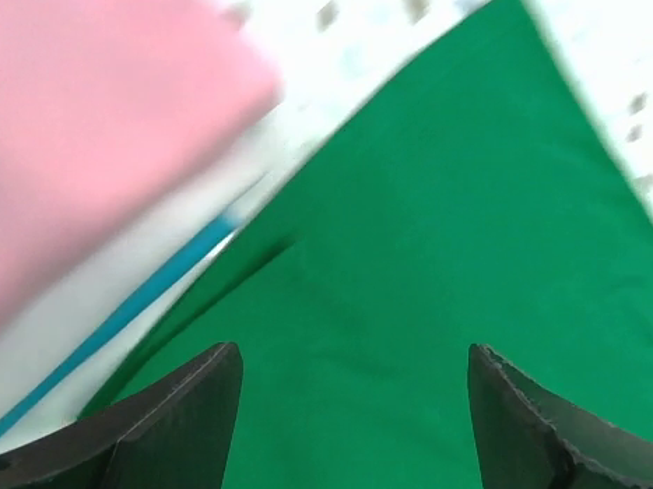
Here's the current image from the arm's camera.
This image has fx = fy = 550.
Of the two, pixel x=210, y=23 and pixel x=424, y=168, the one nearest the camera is pixel x=210, y=23.
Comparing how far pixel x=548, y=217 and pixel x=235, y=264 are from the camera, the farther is pixel x=548, y=217.
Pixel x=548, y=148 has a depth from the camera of thirteen inches.
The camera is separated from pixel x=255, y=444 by eleven inches.
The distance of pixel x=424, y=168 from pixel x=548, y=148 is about four inches.
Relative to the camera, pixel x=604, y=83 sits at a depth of fourteen inches.
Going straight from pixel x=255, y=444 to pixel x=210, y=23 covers eight inches.
